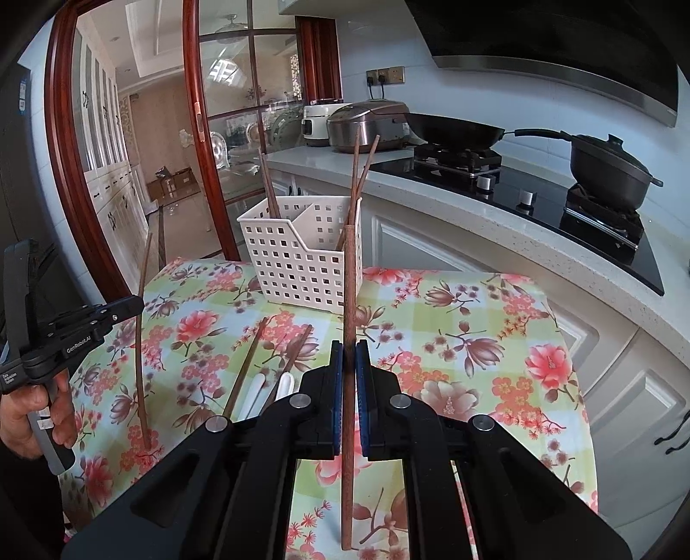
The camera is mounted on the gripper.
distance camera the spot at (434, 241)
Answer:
approx. 56.7 centimeters
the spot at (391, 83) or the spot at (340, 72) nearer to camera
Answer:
the spot at (391, 83)
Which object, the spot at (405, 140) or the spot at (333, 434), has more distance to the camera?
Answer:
the spot at (405, 140)
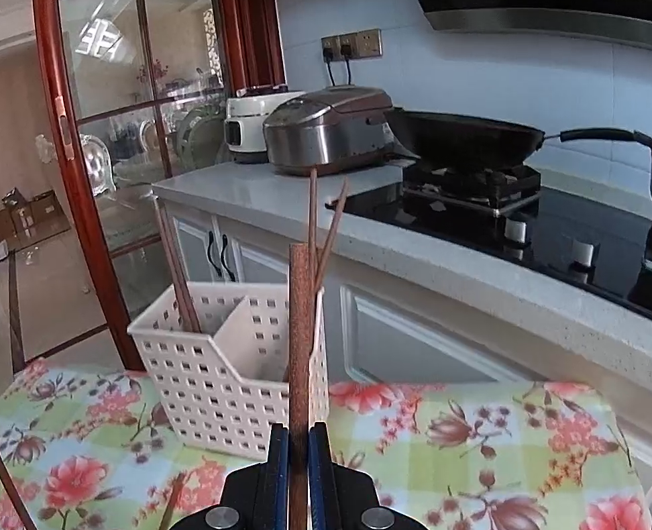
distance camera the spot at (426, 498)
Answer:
approx. 30.0 centimeters
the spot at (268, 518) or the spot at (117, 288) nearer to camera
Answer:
the spot at (268, 518)
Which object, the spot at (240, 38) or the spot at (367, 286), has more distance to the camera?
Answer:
the spot at (240, 38)
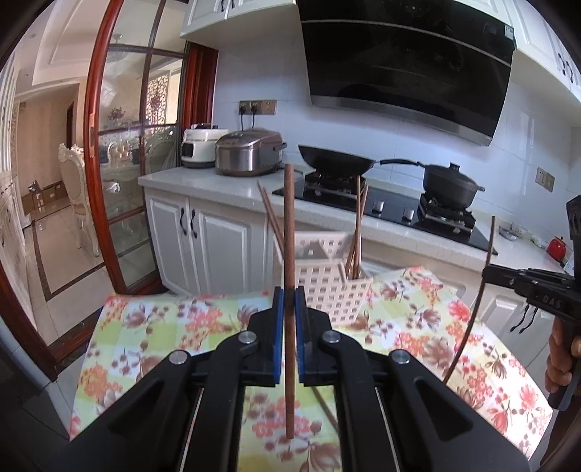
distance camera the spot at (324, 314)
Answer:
approx. 9.6 centimeters
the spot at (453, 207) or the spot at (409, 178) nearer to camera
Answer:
the spot at (453, 207)
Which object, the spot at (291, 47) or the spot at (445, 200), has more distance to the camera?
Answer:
the spot at (291, 47)
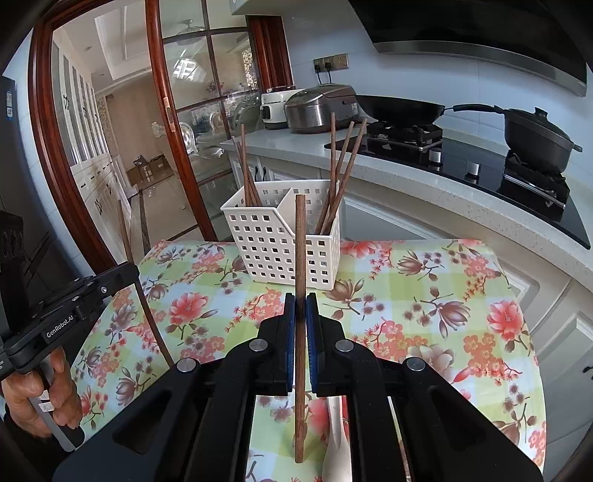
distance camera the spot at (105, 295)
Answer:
approx. 13.1 centimeters
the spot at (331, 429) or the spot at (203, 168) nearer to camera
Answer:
the spot at (331, 429)
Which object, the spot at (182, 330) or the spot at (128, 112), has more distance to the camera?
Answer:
the spot at (128, 112)
